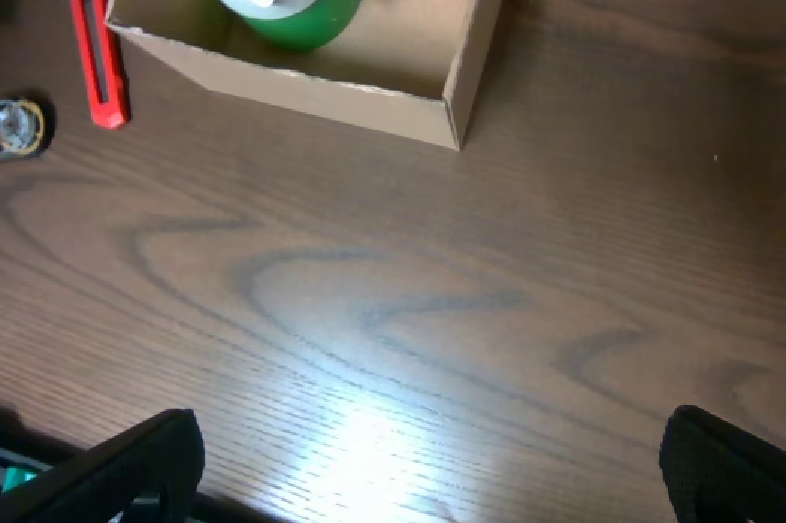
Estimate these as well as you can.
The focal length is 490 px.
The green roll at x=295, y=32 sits 295 mm from the gripper's fingertips.
